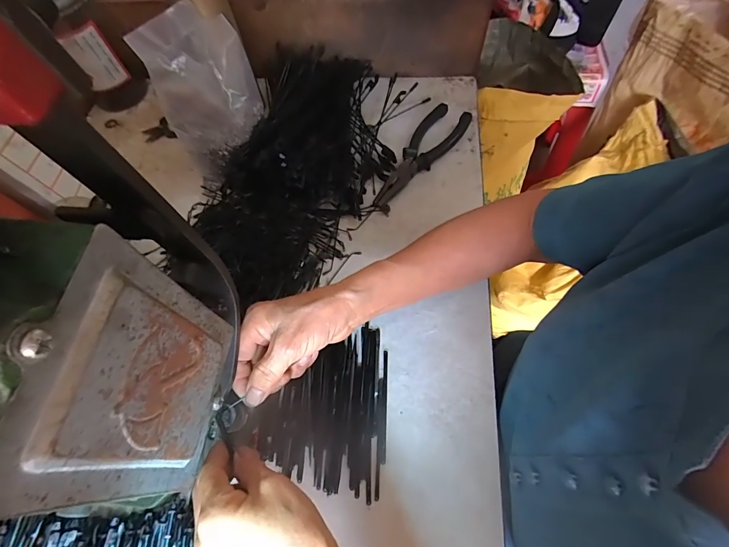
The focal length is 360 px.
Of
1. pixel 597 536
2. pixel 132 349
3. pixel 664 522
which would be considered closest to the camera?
pixel 132 349

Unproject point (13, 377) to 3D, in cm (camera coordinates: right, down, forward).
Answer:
(-9.8, 2.9, 10.2)

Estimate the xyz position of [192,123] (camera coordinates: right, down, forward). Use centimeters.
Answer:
(-18.4, -16.0, 38.9)

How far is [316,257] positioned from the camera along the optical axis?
1.365 ft

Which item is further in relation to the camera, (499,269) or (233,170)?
(233,170)

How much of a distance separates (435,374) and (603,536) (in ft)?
0.558

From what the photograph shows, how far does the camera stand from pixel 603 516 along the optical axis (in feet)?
0.676

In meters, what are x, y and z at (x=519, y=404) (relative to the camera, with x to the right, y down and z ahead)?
(0.125, 0.105, 0.293)

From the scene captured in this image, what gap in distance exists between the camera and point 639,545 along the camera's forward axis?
18.8 cm

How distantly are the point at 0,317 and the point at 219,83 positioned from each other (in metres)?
0.373

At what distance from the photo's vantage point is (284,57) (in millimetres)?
527

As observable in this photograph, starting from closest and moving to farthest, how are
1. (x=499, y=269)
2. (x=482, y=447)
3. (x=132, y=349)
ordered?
(x=132, y=349) < (x=482, y=447) < (x=499, y=269)

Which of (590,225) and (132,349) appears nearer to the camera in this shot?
(132,349)

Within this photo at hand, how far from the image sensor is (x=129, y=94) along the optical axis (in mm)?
543

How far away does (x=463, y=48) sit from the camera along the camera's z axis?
19.97 inches

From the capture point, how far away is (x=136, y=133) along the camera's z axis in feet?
1.726

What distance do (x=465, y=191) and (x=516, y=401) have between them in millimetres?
252

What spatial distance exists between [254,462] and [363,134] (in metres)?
0.394

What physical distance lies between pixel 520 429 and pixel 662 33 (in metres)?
0.923

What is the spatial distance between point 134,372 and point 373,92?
1.690ft

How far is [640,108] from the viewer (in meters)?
0.790

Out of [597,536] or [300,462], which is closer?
[597,536]

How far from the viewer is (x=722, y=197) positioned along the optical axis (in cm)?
19.8
